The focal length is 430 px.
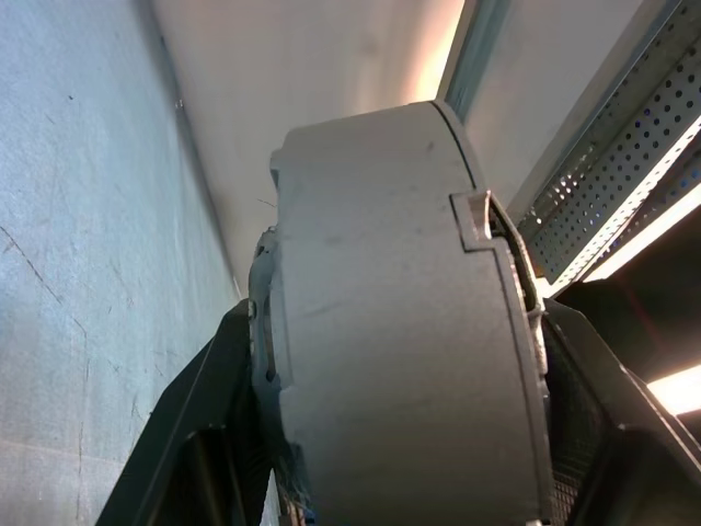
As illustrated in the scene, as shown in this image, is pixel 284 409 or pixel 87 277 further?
pixel 87 277

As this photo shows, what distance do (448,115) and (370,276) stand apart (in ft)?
0.121

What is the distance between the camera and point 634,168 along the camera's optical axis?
58.9cm

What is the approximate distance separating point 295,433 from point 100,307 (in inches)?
6.83

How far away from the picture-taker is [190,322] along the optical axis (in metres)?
0.399

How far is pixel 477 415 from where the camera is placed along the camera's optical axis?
61mm

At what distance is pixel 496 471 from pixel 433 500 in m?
0.010

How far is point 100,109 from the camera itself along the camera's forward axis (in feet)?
0.804

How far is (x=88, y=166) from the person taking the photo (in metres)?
0.212

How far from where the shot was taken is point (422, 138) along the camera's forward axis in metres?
0.077

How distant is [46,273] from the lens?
154 mm

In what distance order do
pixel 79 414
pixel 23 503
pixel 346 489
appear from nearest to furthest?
1. pixel 346 489
2. pixel 23 503
3. pixel 79 414

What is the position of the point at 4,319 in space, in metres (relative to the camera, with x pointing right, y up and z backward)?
(-0.102, -0.015, -0.125)

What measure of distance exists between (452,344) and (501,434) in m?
0.014

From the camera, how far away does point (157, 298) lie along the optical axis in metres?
0.299

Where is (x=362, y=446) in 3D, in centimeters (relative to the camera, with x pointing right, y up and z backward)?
(0.2, -2.5, -6.1)

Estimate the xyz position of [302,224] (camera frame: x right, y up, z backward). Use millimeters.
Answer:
(-8, 7, -69)

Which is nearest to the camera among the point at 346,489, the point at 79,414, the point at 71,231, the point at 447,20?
the point at 346,489

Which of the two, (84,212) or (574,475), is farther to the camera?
(84,212)

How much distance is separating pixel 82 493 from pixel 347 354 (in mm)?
146

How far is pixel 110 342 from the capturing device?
20.0 cm

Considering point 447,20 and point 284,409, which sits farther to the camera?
point 447,20

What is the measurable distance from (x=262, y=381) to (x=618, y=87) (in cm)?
66.1
